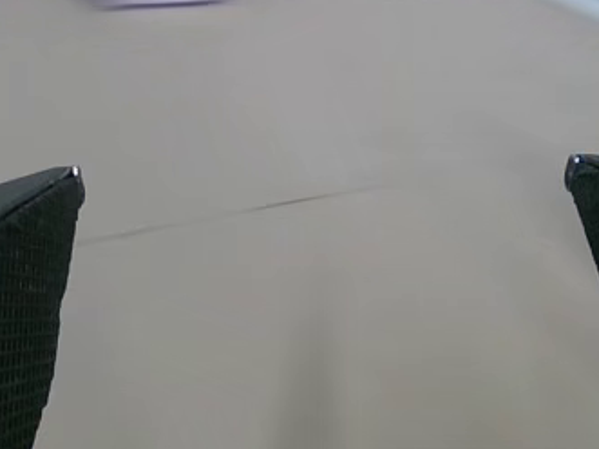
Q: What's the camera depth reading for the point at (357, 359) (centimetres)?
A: 24.6
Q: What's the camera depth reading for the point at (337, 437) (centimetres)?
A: 21.6
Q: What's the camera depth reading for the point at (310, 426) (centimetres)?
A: 21.8
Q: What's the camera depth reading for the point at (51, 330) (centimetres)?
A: 8.9
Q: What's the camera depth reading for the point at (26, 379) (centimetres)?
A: 7.9
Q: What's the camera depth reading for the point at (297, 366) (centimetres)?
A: 23.8
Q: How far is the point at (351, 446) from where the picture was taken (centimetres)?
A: 21.5
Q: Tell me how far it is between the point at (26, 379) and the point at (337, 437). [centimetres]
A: 15.0
